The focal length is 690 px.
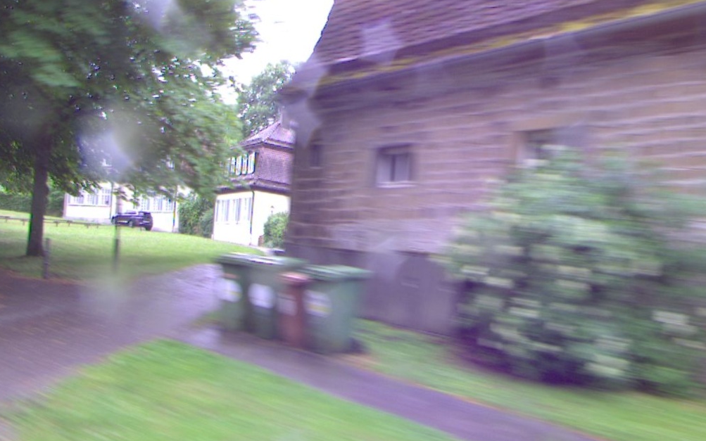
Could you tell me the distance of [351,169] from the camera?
13.2 metres

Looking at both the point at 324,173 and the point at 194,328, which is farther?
the point at 324,173

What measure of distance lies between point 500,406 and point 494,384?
0.82 metres

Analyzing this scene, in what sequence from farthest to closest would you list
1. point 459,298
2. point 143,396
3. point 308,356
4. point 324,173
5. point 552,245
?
point 324,173 → point 459,298 → point 308,356 → point 552,245 → point 143,396

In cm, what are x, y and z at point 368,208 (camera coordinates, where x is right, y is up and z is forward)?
(30, 20, 1265)

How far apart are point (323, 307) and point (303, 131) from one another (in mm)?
6660

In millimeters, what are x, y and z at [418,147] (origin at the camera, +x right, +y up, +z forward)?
(1126, 1173, 11848)

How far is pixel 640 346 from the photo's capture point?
7.15 metres

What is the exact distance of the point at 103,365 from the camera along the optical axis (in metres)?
7.76

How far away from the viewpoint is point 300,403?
6296 mm

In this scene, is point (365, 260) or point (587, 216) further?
point (365, 260)

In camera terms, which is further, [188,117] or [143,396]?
[188,117]

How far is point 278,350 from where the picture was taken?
29.7 ft

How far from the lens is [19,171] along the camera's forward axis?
3145cm

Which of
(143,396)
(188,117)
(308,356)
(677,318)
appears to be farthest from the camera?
(188,117)

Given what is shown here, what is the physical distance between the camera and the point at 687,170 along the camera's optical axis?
8128 mm

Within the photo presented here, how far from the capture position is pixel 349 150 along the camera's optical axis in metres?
13.3

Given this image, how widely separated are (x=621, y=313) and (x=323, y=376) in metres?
3.49

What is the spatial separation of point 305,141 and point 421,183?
3.57 meters

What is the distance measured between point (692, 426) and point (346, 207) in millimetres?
8094

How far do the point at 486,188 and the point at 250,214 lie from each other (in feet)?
140

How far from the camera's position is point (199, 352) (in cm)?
837

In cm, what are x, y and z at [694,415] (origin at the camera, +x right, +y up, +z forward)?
(331, -181, 631)
